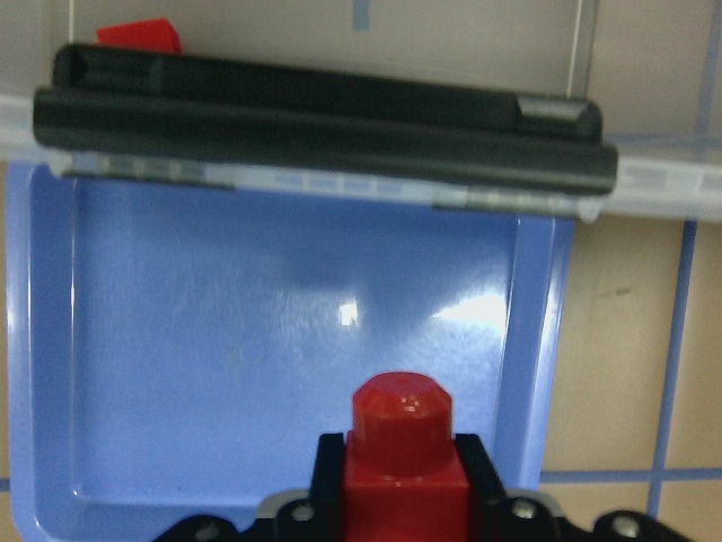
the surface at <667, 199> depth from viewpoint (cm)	18.2
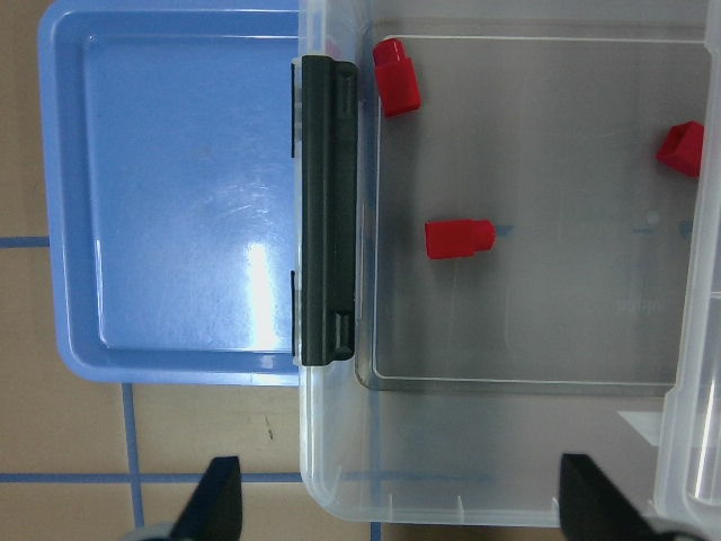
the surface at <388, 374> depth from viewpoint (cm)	49.2
